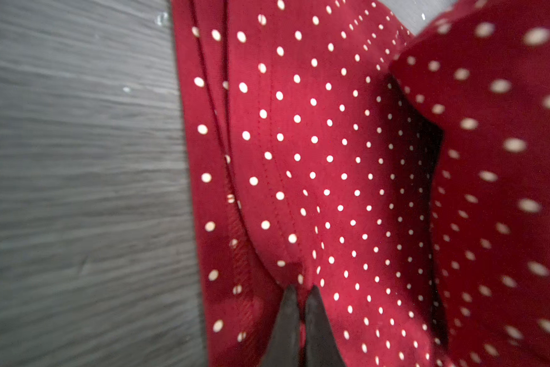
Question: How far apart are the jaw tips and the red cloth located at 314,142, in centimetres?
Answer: Close to 6.8 cm.

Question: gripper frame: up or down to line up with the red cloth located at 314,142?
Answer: It's up.

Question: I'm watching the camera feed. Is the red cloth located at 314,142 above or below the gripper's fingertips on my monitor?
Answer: In the picture, the red cloth located at 314,142 is above the gripper's fingertips.

